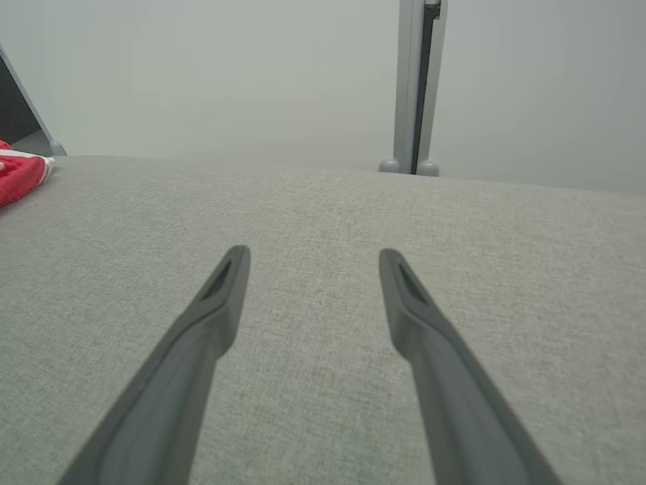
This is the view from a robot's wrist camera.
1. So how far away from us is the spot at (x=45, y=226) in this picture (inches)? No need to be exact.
12 inches
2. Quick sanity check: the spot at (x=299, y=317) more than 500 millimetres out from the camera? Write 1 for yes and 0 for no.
0
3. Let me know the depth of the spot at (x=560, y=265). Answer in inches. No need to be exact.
8 inches
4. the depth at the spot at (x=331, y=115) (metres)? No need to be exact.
0.61 metres
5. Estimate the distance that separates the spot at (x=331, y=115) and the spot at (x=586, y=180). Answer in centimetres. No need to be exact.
45 centimetres
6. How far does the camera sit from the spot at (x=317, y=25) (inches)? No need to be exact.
21 inches
